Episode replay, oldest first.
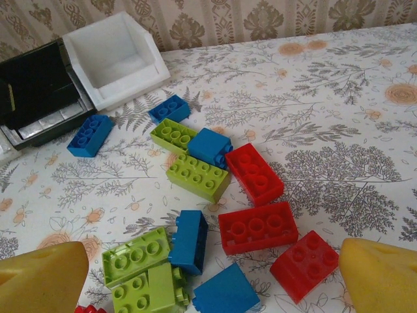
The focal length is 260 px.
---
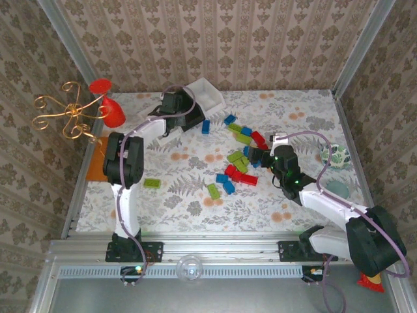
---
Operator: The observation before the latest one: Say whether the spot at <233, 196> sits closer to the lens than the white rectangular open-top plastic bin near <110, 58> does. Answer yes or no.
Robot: yes
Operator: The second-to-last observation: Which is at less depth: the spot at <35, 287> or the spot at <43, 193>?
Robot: the spot at <35, 287>
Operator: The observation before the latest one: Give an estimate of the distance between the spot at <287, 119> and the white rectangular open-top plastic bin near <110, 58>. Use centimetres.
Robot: 36.3 centimetres
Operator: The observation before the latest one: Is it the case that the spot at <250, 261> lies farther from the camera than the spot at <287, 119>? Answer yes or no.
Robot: no
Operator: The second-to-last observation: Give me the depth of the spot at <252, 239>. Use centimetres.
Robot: 22.1 centimetres
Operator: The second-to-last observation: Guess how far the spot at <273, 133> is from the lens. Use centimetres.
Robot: 31.1 centimetres
